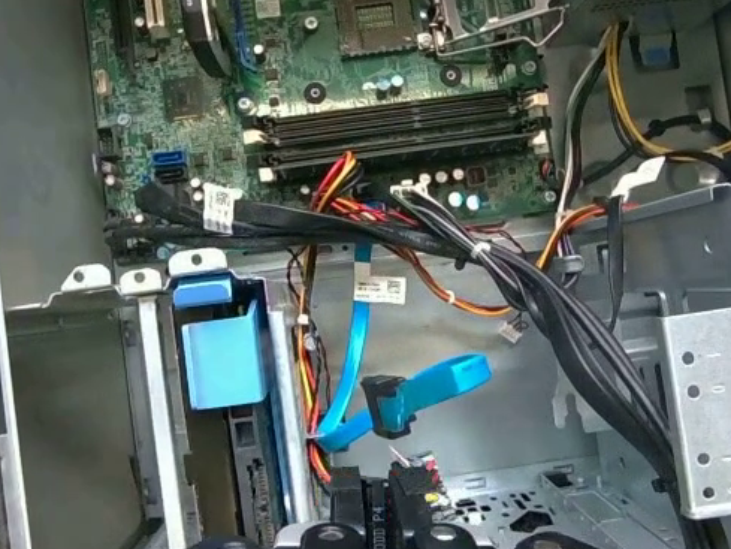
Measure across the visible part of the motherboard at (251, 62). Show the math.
True span: about 24.6 cm
Edge pixels: (91, 62), (538, 62)
Apparent span = 538 - 91 = 447 px
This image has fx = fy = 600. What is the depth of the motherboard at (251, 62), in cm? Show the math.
Depth = focal length * true span / apparent span = 600 * 24.6 / 447 = 33.0 cm
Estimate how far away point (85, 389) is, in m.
0.28
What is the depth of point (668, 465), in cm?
20.3
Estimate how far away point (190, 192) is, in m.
0.32
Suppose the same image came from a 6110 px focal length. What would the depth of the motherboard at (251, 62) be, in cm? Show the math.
Depth = focal length * true span / apparent span = 6110 * 24.6 / 447 = 336.3 cm
